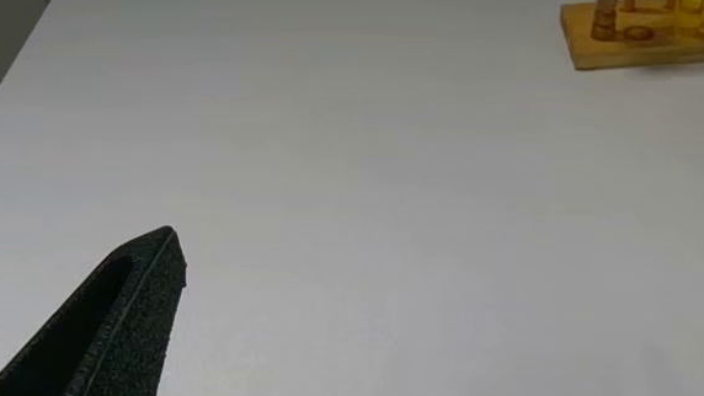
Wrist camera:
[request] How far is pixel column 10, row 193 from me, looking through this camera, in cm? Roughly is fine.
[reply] 41cm
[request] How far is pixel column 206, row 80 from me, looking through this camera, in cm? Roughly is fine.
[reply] 47cm
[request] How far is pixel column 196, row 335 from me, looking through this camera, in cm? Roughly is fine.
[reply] 32cm
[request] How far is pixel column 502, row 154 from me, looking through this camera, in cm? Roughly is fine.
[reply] 39cm
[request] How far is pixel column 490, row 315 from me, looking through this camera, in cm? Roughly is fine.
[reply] 31cm
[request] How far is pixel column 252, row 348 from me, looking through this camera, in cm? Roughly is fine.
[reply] 31cm
